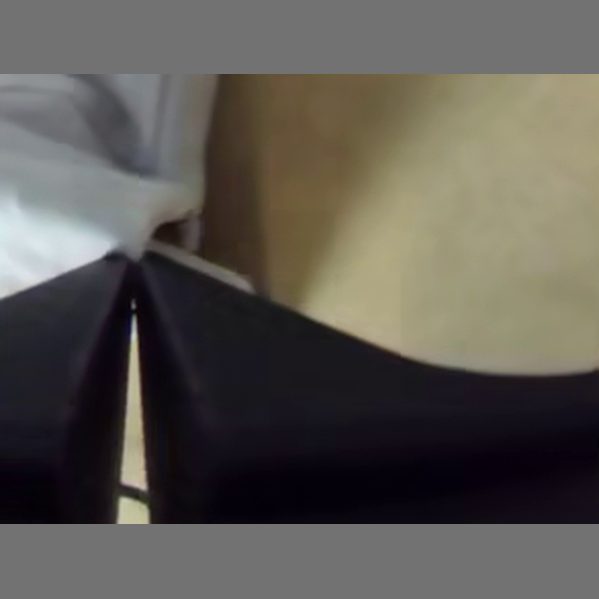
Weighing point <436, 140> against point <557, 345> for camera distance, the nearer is point <436, 140>.
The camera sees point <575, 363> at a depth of 21.1cm.
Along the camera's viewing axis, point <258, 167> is 18.0cm out.
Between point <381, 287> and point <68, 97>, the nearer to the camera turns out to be point <68, 97>.
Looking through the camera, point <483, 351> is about 20.9cm away.
